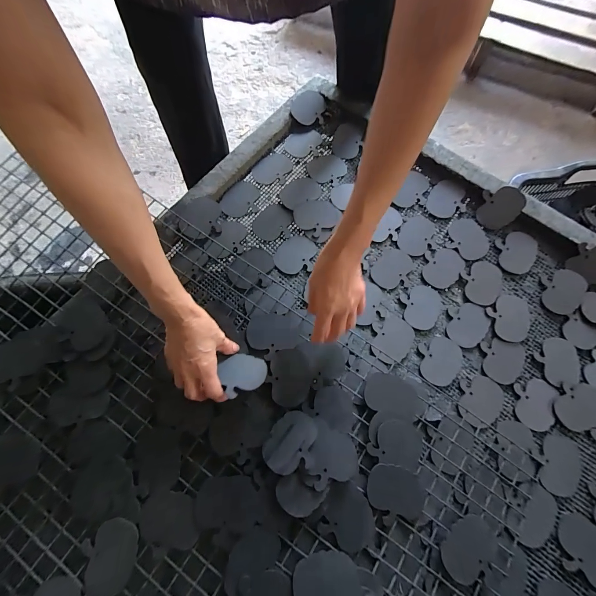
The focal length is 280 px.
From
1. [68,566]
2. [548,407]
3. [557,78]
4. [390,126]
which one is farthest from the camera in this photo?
[557,78]

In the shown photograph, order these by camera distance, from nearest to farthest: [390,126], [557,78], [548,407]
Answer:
1. [390,126]
2. [548,407]
3. [557,78]

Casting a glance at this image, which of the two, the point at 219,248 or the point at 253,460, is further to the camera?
the point at 219,248

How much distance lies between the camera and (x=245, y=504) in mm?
360

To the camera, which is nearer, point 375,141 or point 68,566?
point 375,141

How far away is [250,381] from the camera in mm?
373

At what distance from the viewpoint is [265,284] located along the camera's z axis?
0.470 metres

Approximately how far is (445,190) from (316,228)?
258mm

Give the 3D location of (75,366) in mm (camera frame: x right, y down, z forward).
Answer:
(-319, 99, 402)

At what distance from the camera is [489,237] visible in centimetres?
51.0

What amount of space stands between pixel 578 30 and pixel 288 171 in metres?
1.043

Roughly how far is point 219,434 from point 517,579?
42.8 cm

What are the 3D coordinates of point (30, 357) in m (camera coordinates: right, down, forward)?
(-0.393, 0.088, 0.411)

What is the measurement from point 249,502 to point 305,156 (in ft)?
1.902

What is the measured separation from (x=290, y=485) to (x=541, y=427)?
0.381m

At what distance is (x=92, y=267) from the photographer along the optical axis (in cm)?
45.0

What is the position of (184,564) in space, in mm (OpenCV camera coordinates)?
(-141, 331, 348)

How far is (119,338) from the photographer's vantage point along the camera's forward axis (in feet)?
1.394

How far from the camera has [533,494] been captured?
38.9cm

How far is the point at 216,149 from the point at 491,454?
0.694 metres

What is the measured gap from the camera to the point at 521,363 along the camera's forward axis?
455 mm

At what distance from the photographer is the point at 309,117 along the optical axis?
0.568 metres
